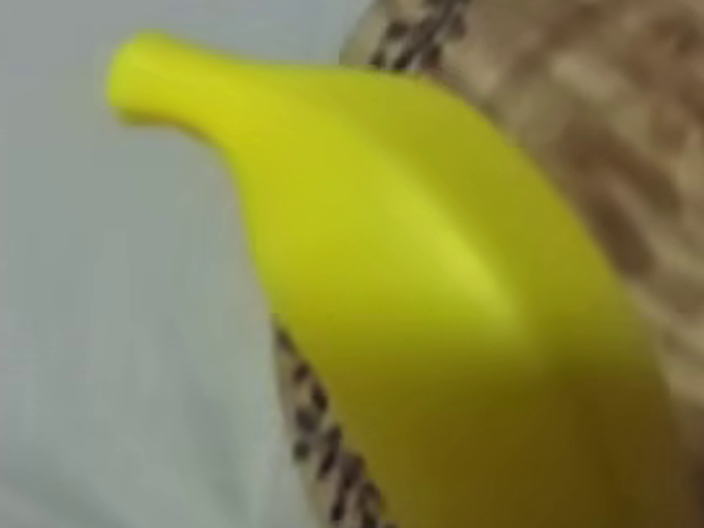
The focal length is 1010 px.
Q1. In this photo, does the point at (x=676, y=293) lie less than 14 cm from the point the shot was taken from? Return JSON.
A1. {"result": false}

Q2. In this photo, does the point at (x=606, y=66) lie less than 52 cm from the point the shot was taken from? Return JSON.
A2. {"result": true}

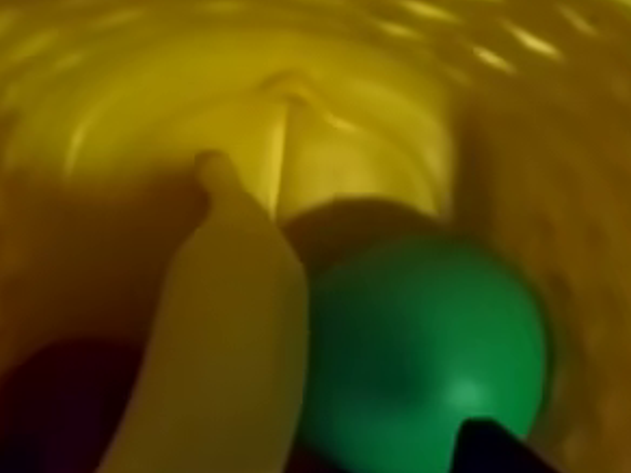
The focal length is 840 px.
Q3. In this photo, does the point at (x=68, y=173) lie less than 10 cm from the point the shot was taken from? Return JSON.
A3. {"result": false}

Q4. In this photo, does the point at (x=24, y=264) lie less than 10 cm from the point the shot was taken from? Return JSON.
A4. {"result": false}

